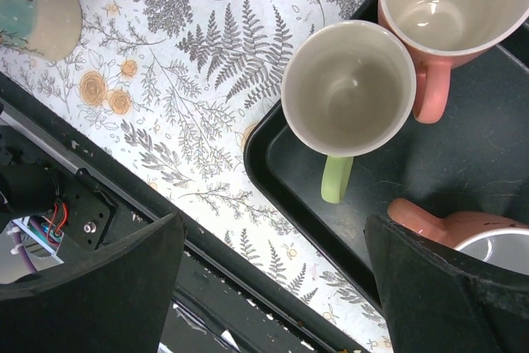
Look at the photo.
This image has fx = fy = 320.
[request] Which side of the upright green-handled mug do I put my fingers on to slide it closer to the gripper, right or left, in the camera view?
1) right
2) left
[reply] 1
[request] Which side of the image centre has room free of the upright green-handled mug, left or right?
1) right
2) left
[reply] 2
